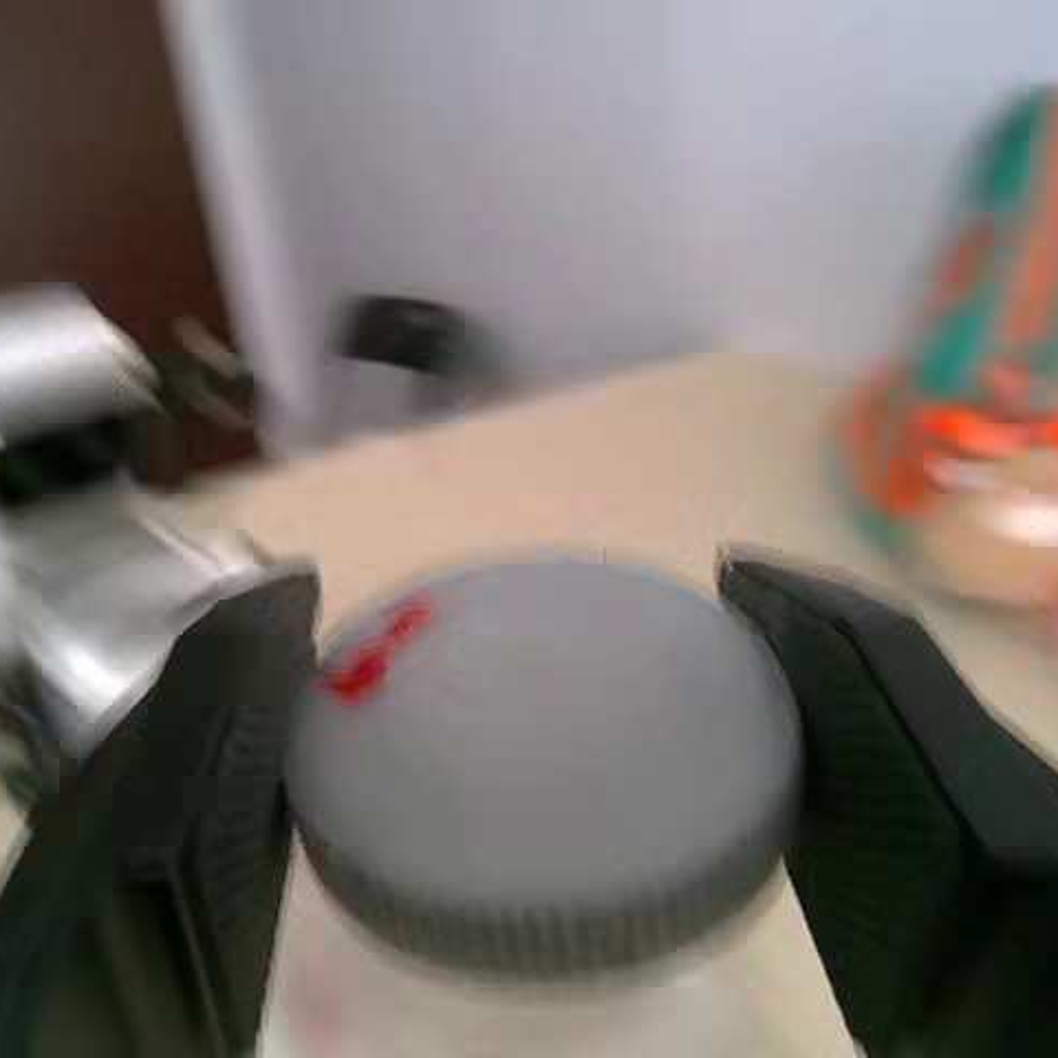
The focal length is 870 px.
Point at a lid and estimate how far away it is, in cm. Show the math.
Pixel: (543, 752)
Edges: (289, 769), (801, 769)
Size in the image = 801 − 289 = 512 px
Actual size ≈ 4.5 cm
Distance from the camera = focal length × actual size ÷ size in the image = 870 × 4.5 ÷ 512 = 7.6 cm
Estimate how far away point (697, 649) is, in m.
0.085
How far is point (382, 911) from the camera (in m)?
0.070
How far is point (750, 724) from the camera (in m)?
0.076
